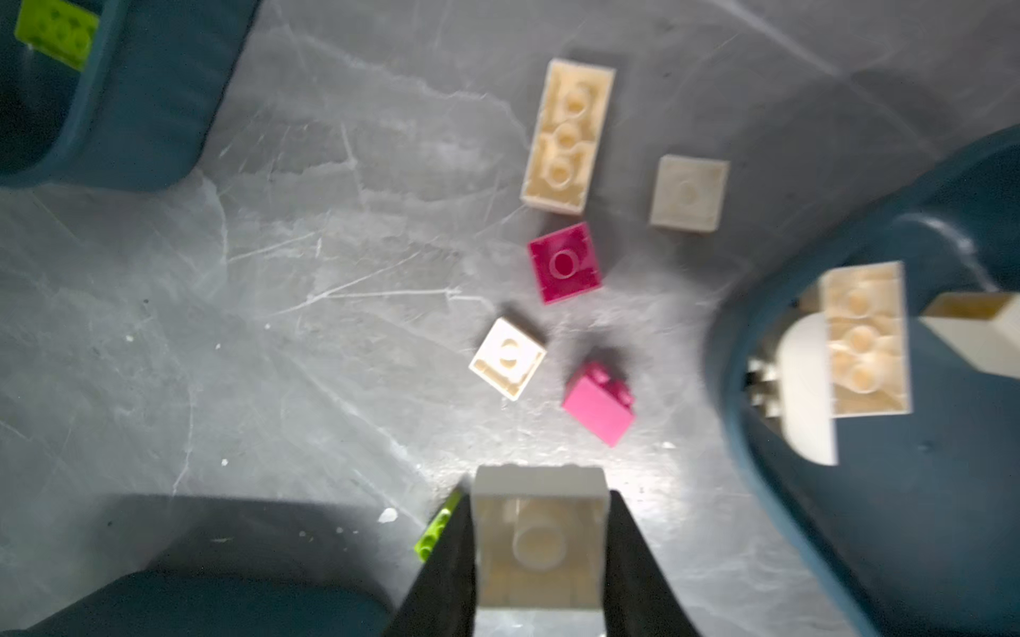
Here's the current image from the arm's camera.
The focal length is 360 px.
The horizontal direction the shallow dark teal plastic bin located at (901, 525) must move in the image to reach the cream white studded plastic brick located at (508, 356) is left.
The displacement taking the pink lego located at (564, 264) to the cream white studded plastic brick located at (508, 356), expressed in the camera's left/right, up/down and forward/back, is 30 mm to the left, 47 mm down and 16 mm forward.
